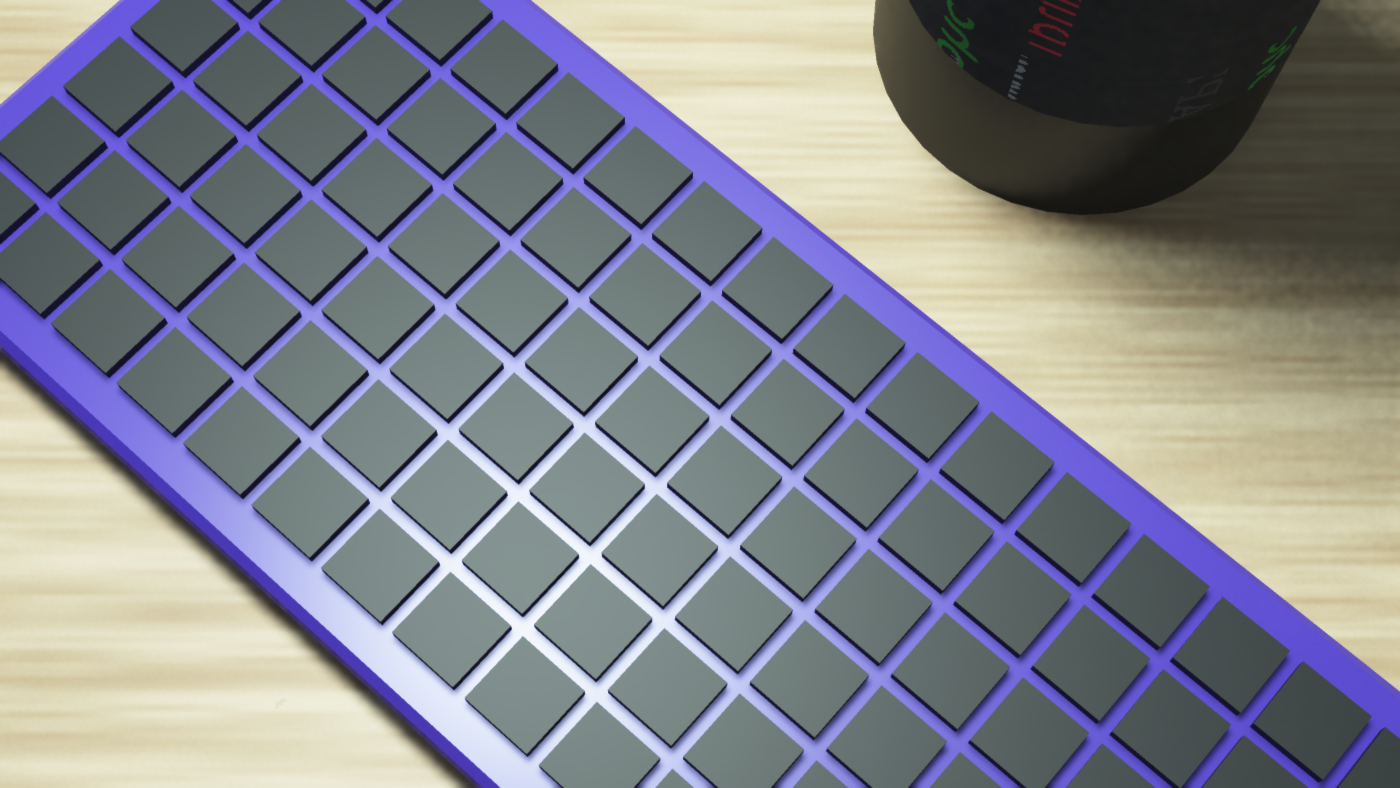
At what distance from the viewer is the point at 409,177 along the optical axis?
1.423ft

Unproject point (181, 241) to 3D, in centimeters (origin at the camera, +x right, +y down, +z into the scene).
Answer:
(-10.5, -3.1, 42.8)

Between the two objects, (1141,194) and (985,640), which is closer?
(985,640)

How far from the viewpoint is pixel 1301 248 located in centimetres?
45.1

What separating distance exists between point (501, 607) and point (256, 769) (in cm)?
5.7

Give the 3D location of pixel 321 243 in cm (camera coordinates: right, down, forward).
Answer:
(-7.7, -3.1, 42.8)

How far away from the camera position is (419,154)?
43.6 centimetres

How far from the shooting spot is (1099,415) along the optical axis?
436mm

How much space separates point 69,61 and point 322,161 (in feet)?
0.199

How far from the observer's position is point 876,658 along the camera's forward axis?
0.400 m

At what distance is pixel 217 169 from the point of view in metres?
0.437

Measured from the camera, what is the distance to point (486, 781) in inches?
15.50

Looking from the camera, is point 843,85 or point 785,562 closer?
point 785,562

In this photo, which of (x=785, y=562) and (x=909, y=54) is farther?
(x=909, y=54)

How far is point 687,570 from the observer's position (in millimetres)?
405

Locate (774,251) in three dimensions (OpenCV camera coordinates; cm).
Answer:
(1.5, -2.9, 42.9)

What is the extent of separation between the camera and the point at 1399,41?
0.469m

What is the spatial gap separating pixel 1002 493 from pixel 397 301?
0.126m

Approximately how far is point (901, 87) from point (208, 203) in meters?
0.147

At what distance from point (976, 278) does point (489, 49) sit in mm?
114
